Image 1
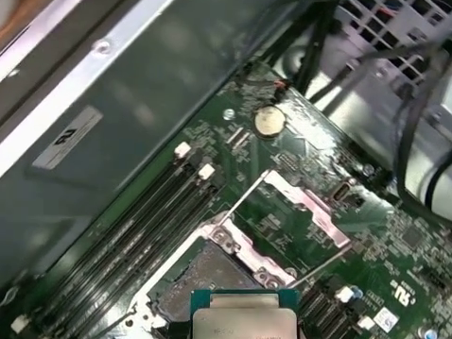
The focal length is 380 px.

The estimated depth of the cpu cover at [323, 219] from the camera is 25 cm.
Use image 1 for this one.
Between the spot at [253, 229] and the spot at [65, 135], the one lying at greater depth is the spot at [253, 229].
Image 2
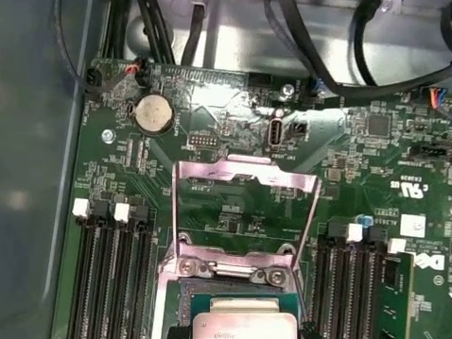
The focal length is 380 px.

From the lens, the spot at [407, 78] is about 23 cm away.
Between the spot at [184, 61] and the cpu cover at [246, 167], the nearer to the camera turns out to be the cpu cover at [246, 167].
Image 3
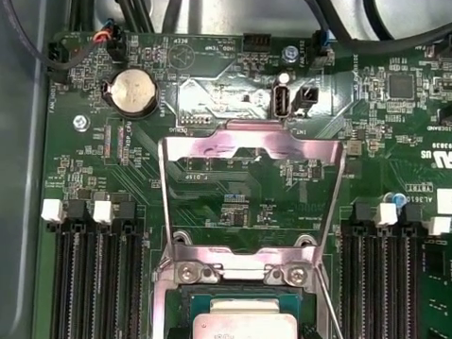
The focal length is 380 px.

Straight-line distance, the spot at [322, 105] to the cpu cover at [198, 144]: 8 cm.
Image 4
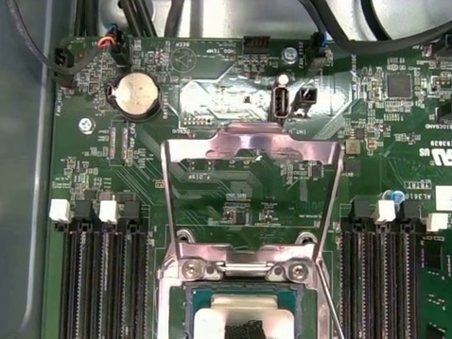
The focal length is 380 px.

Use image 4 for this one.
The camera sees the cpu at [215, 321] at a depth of 16 cm.
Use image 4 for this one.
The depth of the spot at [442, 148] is 18 cm.
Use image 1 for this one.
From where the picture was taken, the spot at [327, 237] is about 25 cm away.
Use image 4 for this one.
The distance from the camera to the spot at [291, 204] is 17 cm.
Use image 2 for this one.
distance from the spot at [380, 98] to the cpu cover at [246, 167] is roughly 10 cm
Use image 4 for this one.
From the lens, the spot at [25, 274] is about 16 cm away.
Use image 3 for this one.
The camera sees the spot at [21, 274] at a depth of 15 cm.
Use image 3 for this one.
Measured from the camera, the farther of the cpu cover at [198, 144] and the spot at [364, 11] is the spot at [364, 11].
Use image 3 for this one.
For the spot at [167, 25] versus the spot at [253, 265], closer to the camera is the spot at [253, 265].
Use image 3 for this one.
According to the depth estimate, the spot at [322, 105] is 17 cm from the camera.
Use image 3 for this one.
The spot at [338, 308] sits 16 cm from the camera.
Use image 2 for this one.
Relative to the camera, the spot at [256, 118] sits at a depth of 21 cm.
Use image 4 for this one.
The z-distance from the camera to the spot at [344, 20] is 20 cm.
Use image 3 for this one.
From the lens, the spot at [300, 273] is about 16 cm away.
